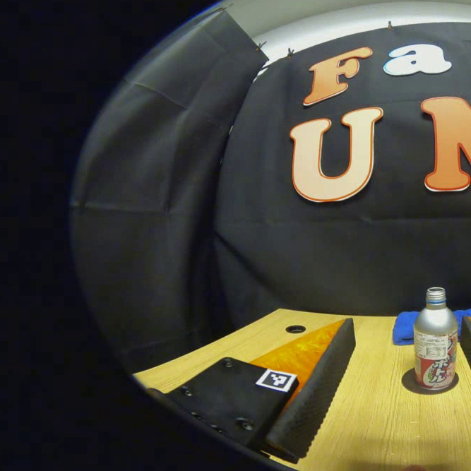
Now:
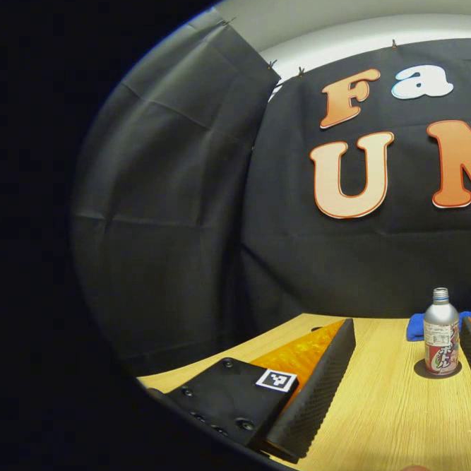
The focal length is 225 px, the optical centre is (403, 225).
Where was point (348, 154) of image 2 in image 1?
[331, 132]
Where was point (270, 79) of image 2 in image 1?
[257, 60]
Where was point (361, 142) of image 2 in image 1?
[346, 118]
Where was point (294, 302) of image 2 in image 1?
[270, 296]
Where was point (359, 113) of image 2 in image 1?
[346, 89]
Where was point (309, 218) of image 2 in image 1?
[286, 202]
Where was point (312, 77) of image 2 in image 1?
[301, 57]
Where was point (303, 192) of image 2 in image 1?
[281, 173]
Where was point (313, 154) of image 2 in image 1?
[293, 133]
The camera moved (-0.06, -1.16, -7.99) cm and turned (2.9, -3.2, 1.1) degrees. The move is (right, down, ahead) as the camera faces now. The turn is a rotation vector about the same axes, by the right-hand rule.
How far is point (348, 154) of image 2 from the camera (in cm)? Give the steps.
In image 1: (331, 132)
Lens distortion: too large to triangulate
Depth ≈ 66.2 cm
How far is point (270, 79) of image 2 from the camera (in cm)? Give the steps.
In image 1: (257, 60)
Lens distortion: too large to triangulate
Depth ≈ 80.1 cm
